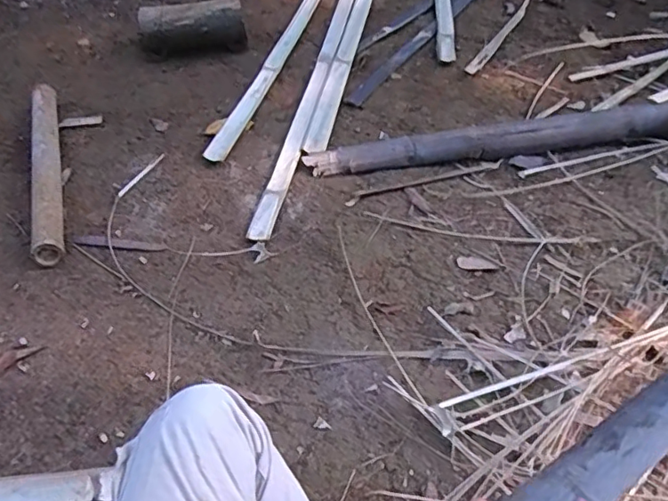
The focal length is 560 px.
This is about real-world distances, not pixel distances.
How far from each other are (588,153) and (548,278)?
1.328ft

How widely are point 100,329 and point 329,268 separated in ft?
1.355

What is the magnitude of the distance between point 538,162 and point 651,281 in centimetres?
36.2

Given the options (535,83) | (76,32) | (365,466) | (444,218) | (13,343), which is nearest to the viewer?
(365,466)

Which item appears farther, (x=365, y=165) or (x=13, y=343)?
(x=365, y=165)

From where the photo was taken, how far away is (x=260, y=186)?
1.192m

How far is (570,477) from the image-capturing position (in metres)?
0.466

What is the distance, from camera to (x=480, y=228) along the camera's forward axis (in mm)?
1105

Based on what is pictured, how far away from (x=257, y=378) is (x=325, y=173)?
513mm

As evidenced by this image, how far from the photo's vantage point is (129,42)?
1.686 meters

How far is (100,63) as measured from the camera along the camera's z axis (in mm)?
1553

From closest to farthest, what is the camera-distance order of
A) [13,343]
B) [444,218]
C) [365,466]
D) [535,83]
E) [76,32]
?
[365,466], [13,343], [444,218], [535,83], [76,32]

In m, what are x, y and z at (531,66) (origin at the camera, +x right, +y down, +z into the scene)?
(0.523, -0.490, 1.526)

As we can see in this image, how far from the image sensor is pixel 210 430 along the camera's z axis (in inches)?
21.22

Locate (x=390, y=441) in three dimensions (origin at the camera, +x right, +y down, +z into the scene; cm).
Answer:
(8.1, 27.4, 80.9)

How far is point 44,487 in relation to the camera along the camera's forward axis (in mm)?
721

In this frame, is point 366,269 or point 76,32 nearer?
point 366,269

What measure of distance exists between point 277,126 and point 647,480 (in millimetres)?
1003

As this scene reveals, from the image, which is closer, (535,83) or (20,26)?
(535,83)

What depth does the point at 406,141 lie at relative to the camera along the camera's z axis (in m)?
1.249

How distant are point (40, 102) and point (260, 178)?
1.853 ft

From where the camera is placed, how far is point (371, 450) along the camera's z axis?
802 mm

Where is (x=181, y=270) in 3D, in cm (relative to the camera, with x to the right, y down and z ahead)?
(-28.2, 3.8, 102.4)
